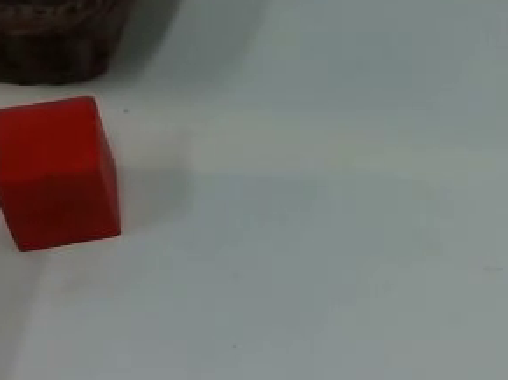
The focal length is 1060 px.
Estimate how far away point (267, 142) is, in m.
0.549
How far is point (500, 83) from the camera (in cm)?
57.2
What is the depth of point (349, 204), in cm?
51.9
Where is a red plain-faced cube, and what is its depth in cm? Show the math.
Location: (53, 174)
Endpoints: (41, 103), (65, 243)
Size in pixels = √((65 − 41)² + (243 − 103)²) = 142 px
Physical size ≈ 6.6 cm
Depth = focal length × physical size / size in pixels = 1060 × 6.6 / 142 = 49.3 cm
